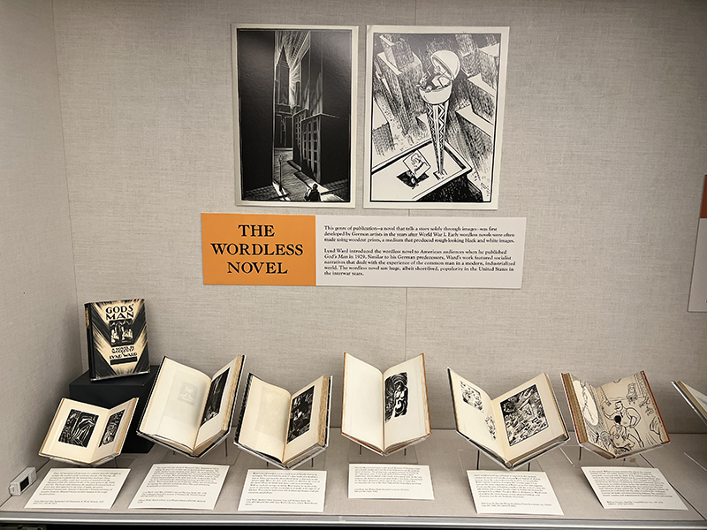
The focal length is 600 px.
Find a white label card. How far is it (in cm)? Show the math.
Location: (633, 488)
Opposite edges: (581, 470), (687, 507)
Size in pixels = sqrt((687 - 581)**2 + (507 - 470)**2) = 112 px
Real size ~ 25.0 cm
Depth = focal length * real size / size in pixels = 600 * 25.0 / 112 = 133.9 cm
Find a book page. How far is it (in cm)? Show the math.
Location: (405, 402)
Opposite edges: (402, 442), (408, 360)
Size in pixels = sqrt((408 - 402)**2 + (442 - 360)**2) = 82 px
Real size ~ 19.3 cm
Depth = focal length * real size / size in pixels = 600 * 19.3 / 82 = 141.2 cm
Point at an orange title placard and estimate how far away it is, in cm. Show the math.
Location: (259, 249)
Opposite edges: (201, 247), (315, 252)
Size in pixels = sqrt((315 - 201)**2 + (252 - 247)**2) = 114 px
Real size ~ 28.9 cm
Depth = focal length * real size / size in pixels = 600 * 28.9 / 114 = 152.1 cm
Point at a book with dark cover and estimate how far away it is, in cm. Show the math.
Location: (117, 338)
Opposite edges: (116, 300), (117, 376)
Size in pixels = sqrt((117 - 116)**2 + (376 - 300)**2) = 76 px
Real size ~ 18.8 cm
Depth = focal length * real size / size in pixels = 600 * 18.8 / 76 = 148.4 cm
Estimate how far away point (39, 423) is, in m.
1.42
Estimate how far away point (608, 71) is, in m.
1.44
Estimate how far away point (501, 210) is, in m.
1.50
